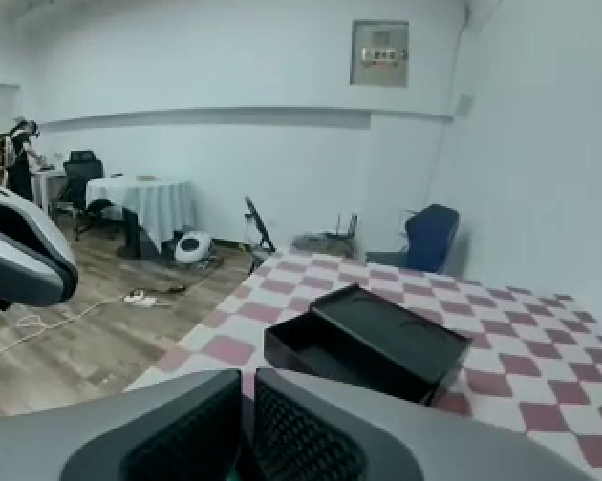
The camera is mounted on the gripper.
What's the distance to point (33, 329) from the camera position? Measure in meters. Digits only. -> 1.305
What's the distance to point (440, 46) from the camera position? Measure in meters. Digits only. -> 2.032
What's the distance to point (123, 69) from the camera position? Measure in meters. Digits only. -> 2.695
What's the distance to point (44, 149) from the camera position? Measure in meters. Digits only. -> 3.437
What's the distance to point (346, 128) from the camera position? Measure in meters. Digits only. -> 2.489
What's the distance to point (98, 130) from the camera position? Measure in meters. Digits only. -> 3.093
